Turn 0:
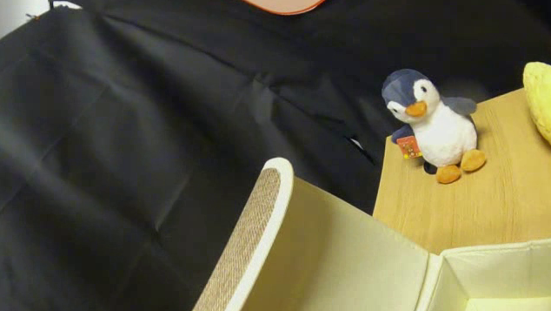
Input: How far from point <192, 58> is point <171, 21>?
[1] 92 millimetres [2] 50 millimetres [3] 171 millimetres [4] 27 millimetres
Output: [3] 171 millimetres
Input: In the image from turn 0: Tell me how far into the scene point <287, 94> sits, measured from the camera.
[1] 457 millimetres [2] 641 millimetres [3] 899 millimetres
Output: [3] 899 millimetres
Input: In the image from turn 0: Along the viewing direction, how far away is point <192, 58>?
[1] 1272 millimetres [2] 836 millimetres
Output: [2] 836 millimetres
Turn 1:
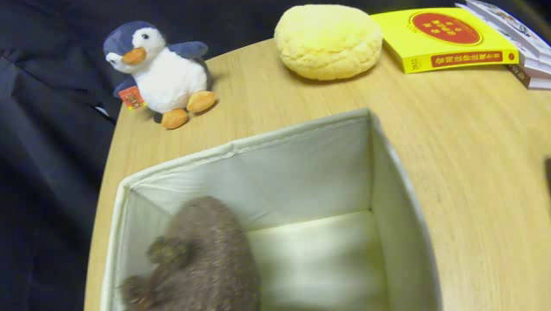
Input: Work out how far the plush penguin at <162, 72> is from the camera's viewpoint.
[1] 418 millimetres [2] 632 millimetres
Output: [1] 418 millimetres
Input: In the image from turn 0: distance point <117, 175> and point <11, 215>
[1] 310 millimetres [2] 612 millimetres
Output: [1] 310 millimetres
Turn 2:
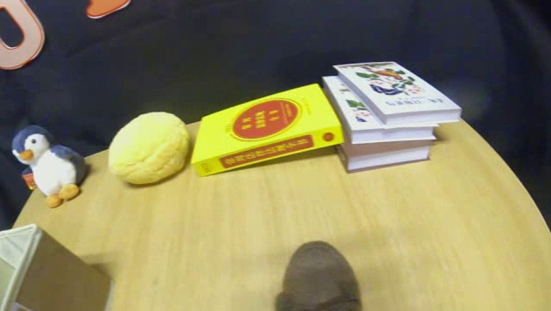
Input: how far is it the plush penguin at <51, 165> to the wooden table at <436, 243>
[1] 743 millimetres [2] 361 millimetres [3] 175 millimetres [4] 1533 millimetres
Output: [1] 743 millimetres
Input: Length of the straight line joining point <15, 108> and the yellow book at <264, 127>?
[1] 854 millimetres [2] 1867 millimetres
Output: [1] 854 millimetres
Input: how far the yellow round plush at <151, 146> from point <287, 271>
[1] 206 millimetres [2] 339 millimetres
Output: [2] 339 millimetres
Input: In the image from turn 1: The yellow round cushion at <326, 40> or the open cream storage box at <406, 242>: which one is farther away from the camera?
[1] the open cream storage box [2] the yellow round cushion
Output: [2] the yellow round cushion
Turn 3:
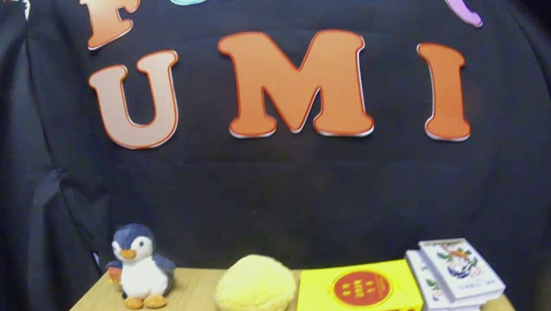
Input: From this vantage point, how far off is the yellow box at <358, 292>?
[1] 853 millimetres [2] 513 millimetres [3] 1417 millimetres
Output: [2] 513 millimetres
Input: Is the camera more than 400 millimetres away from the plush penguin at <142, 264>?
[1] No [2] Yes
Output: [2] Yes
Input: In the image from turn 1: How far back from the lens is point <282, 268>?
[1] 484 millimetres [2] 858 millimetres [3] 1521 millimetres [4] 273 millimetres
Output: [4] 273 millimetres
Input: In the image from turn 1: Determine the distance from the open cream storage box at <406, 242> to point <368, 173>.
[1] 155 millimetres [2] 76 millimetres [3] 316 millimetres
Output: [2] 76 millimetres
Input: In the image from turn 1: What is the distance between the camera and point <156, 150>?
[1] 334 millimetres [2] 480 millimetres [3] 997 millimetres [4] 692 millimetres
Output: [2] 480 millimetres
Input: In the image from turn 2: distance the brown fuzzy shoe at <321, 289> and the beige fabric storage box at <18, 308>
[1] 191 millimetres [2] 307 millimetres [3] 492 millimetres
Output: [2] 307 millimetres
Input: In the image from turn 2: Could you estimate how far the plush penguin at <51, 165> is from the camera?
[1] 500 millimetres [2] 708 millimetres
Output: [1] 500 millimetres
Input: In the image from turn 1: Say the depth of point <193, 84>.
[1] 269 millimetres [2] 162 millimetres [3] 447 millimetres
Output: [3] 447 millimetres
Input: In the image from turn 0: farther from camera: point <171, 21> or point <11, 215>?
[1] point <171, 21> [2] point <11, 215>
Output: [1] point <171, 21>
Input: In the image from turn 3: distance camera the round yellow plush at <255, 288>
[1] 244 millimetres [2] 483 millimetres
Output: [2] 483 millimetres
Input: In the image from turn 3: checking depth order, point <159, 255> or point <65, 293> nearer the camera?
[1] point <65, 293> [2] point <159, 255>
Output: [2] point <159, 255>
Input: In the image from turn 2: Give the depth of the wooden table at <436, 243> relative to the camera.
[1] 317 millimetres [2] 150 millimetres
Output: [1] 317 millimetres
